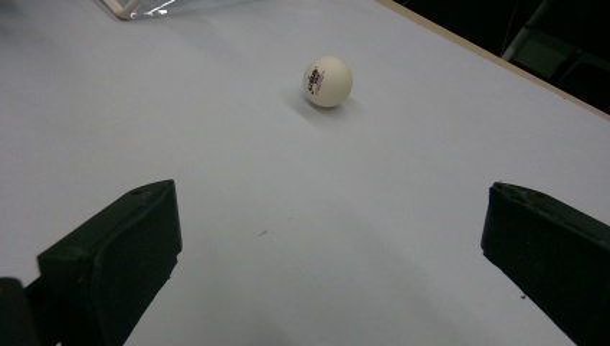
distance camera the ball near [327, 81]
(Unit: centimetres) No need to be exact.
24
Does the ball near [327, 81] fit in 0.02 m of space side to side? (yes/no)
No.
